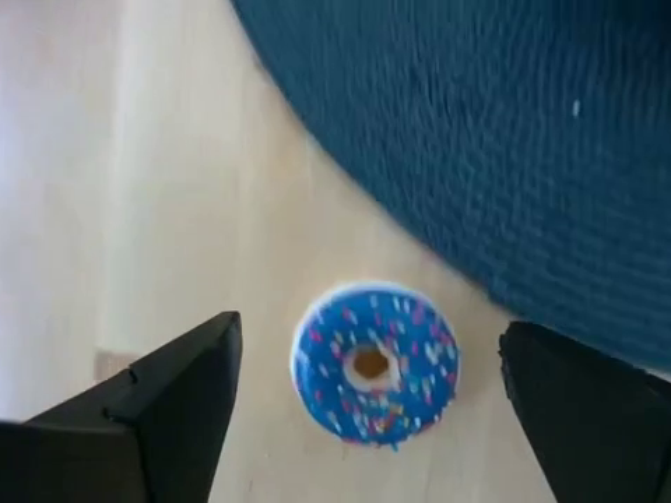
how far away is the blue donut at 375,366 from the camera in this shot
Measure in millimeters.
Roughly 129 mm from the viewpoint.
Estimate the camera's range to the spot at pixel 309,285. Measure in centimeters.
It's about 14.2 cm away.
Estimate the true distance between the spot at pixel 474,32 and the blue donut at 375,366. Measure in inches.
~4.0 in
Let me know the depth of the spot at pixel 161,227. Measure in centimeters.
Estimated at 14.4 cm.
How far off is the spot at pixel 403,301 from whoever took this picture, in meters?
Its depth is about 0.124 m.
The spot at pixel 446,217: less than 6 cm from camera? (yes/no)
no
